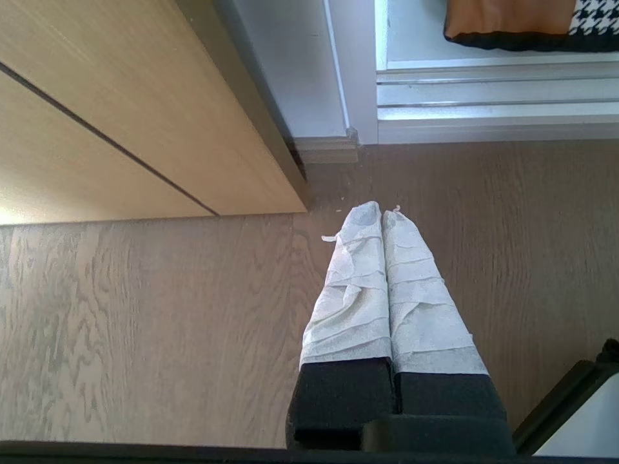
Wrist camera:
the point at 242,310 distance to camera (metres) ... 0.70
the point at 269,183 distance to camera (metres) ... 0.58
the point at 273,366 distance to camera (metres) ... 0.67
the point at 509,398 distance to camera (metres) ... 0.60
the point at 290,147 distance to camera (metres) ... 0.70
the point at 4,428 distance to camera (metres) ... 0.71
